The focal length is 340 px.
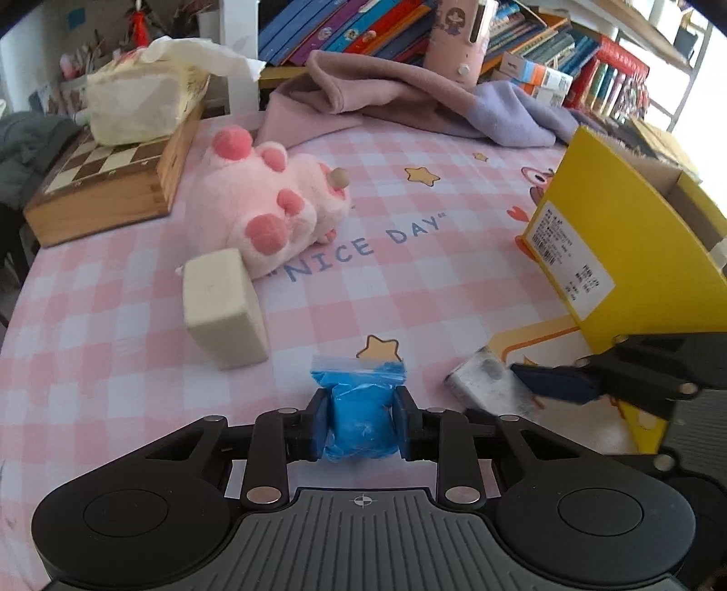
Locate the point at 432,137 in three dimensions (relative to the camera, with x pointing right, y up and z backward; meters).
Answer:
(0.083, 0.216, -0.371)

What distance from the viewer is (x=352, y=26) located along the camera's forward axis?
36.4 cm

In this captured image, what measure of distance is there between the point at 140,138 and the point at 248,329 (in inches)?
8.74

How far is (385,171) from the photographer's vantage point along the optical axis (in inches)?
12.09

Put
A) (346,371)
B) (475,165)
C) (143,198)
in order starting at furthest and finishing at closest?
(475,165), (143,198), (346,371)

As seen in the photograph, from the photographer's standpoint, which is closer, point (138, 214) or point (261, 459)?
point (261, 459)

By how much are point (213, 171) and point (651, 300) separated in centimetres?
27.3

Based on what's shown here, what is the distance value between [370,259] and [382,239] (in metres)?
0.023

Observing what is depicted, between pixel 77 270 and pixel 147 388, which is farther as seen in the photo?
pixel 77 270

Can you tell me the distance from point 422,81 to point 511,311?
288 mm

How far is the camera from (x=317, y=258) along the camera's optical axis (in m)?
0.231

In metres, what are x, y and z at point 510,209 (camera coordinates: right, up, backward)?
(0.144, 0.103, -0.303)

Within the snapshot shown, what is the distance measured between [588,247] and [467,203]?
125mm

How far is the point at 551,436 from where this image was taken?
78mm

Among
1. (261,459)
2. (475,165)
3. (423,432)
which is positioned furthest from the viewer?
(475,165)

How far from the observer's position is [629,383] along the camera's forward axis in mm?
119

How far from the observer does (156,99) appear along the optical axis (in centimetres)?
19.4

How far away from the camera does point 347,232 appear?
250 millimetres

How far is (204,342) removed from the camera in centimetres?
14.6

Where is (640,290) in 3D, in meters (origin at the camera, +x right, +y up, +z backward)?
(0.177, 0.015, -0.165)

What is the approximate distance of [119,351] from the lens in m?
0.170

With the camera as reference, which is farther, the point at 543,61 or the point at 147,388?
the point at 543,61

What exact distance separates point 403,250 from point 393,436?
0.153m
